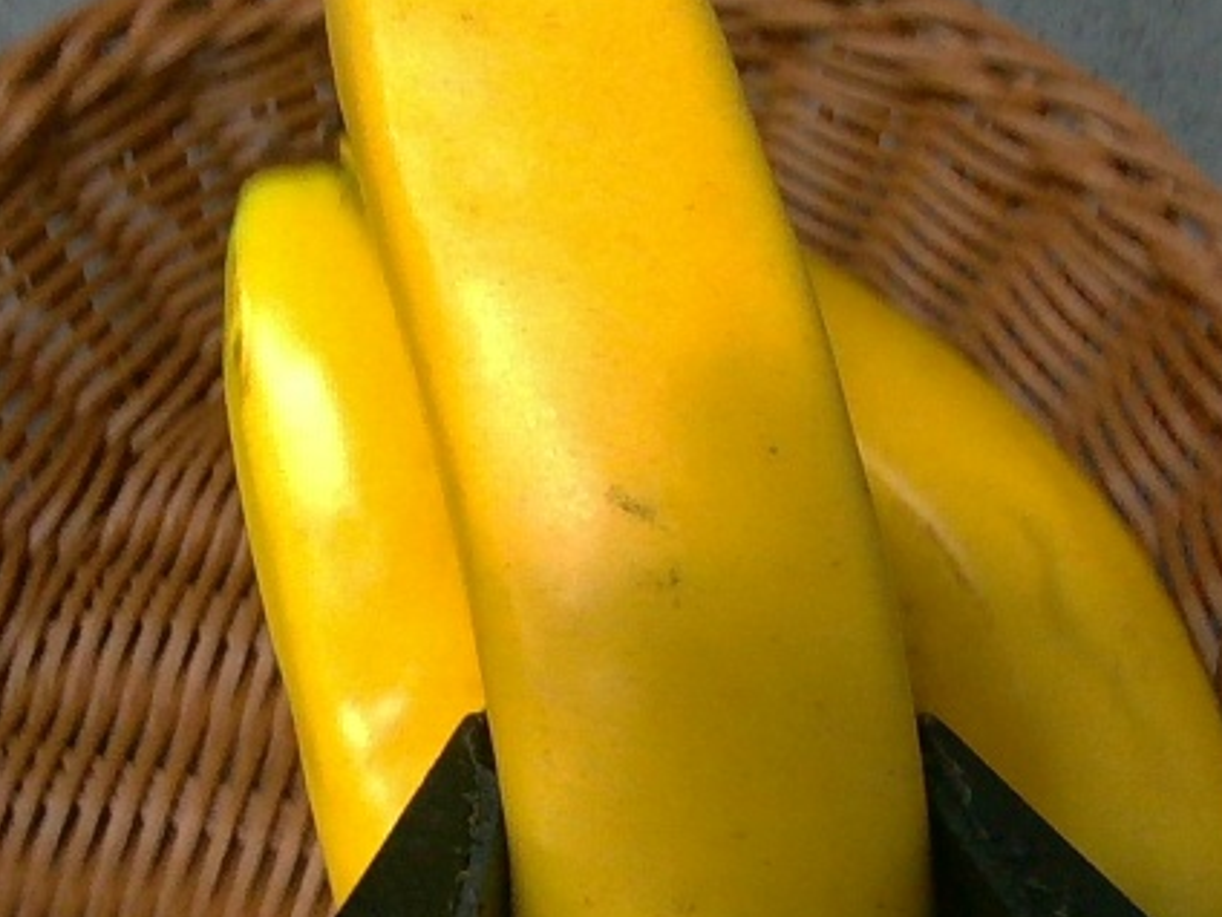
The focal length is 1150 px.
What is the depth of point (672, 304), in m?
0.083
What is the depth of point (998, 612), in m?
0.160
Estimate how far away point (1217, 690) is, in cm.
17.4
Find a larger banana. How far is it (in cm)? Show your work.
Pixel: (698, 707)
Edge pixels: (451, 501), (852, 434)
Apparent size = sqrt((852 - 451)**2 + (501 - 434)**2) = 407 px
Physical size ~ 3.0 cm
Depth = focal length * physical size / apparent size = 1150 * 3.0 / 407 = 8.5 cm
